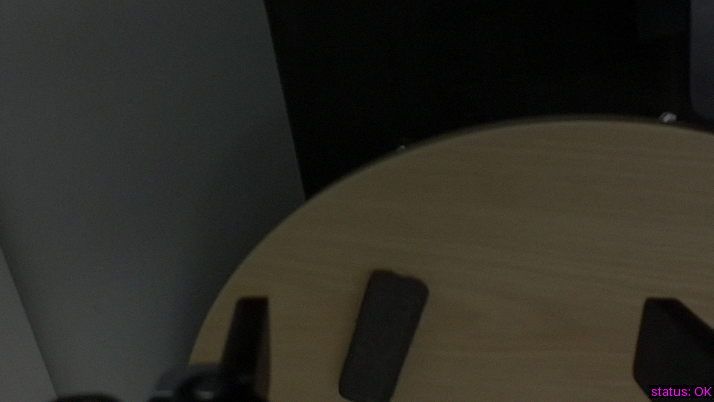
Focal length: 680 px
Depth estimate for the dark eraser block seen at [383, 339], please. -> 574 millimeters.
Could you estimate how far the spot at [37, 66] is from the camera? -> 602 millimeters.
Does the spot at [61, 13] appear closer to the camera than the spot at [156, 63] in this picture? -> Yes.
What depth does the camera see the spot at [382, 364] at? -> 582 millimeters.
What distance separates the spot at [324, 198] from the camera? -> 580 millimeters.
